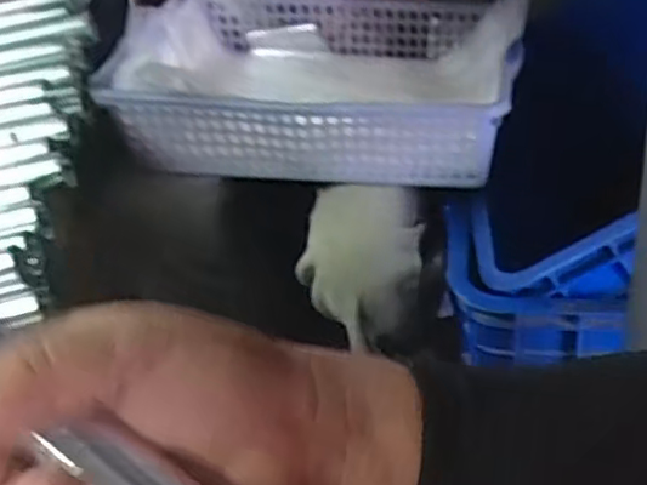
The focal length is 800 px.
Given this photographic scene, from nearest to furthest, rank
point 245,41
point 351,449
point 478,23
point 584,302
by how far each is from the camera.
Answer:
1. point 351,449
2. point 584,302
3. point 478,23
4. point 245,41

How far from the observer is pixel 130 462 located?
0.240 m

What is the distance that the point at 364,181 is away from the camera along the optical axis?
758 mm

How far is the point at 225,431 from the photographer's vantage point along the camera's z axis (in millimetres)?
243

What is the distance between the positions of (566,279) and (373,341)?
20.4cm

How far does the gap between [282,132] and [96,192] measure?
0.173 metres

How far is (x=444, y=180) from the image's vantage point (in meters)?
0.730

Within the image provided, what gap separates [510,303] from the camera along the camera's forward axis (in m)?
0.657

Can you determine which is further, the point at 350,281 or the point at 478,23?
the point at 478,23

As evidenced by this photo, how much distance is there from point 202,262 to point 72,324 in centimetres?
60.6

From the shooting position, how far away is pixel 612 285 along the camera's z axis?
0.640 meters

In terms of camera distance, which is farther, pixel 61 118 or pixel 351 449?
pixel 61 118

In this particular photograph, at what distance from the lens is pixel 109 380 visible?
230 mm

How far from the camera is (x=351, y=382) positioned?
0.271 metres

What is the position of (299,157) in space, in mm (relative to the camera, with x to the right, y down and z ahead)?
(-19, -75, 747)

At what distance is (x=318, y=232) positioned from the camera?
732 millimetres

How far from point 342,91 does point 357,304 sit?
26.4 cm

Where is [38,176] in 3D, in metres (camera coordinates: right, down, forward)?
(-0.208, -0.046, 0.652)

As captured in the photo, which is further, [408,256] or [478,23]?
[478,23]

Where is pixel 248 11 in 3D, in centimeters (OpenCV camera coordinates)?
(-7.5, -24.4, 91.8)

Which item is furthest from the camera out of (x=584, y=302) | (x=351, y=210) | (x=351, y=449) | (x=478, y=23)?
(x=478, y=23)

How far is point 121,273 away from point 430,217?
0.288 meters

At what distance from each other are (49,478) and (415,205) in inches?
21.89
